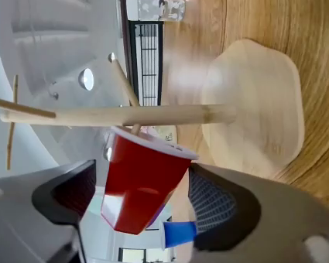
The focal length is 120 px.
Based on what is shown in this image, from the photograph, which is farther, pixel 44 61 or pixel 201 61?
pixel 44 61

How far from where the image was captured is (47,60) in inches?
71.17

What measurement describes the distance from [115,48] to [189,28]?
21.371 feet

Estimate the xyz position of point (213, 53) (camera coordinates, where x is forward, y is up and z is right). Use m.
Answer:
(0.159, 0.119, 0.084)

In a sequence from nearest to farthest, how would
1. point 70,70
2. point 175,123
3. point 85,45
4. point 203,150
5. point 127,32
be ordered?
point 175,123 → point 203,150 → point 127,32 → point 70,70 → point 85,45

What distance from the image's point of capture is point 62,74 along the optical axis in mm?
2563

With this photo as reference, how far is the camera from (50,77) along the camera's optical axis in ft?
6.818

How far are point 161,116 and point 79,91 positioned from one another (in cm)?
510.1

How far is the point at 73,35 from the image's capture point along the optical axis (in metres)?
2.566

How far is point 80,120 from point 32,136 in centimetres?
165.3

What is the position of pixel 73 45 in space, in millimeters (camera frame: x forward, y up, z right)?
(2741, 3114, -3351)

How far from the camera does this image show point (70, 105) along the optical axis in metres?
3.209

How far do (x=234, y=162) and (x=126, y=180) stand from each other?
0.123 metres

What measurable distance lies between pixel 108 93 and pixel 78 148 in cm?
404.2

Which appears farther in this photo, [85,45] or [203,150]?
[85,45]

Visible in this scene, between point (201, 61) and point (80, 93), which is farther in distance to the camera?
point (80, 93)

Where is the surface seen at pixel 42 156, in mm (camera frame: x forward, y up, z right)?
(1166, -481, -1726)

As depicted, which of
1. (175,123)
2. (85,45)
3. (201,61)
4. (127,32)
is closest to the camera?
(175,123)

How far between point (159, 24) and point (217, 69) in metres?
0.664

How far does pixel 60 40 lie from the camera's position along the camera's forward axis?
2075 mm

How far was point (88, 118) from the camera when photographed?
9.9 centimetres

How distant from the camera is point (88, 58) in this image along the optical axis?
3934mm

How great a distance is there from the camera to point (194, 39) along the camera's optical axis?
0.202 m
